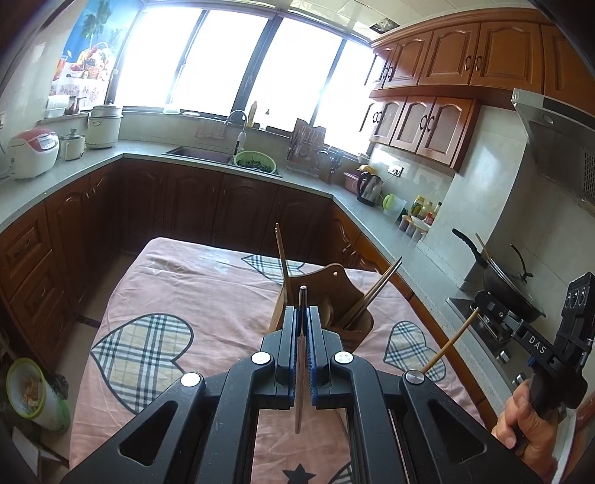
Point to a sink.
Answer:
(200,155)

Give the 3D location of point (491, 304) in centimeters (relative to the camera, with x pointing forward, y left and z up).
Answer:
(59.6, -68.8, -18.0)

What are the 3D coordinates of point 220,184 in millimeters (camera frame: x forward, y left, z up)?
(1285, 475, 423)

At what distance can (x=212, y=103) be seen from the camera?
149.8 centimetres

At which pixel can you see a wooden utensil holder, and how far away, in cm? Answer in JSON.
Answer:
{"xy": [334, 298], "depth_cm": 37.2}

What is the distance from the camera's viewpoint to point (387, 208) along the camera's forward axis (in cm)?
145.1

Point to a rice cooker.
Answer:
(33,153)

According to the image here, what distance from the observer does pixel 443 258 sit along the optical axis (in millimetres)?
980

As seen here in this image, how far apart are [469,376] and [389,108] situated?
1.749m

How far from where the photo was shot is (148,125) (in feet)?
4.391

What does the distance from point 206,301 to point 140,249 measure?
1.339 meters

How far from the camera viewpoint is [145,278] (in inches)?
16.66

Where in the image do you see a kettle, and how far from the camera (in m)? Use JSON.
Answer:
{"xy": [370, 188], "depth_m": 1.618}

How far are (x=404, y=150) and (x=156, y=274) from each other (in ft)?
4.865

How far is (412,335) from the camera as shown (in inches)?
21.63

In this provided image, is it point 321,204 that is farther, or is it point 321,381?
point 321,204

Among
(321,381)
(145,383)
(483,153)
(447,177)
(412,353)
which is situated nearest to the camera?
(321,381)

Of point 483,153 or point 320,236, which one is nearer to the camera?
point 483,153

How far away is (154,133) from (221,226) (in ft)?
3.359

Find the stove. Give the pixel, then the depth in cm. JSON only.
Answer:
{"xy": [462, 306], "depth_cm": 68.0}

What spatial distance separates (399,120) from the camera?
1.293 m

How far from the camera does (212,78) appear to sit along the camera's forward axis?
1366mm

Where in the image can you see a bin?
(33,394)
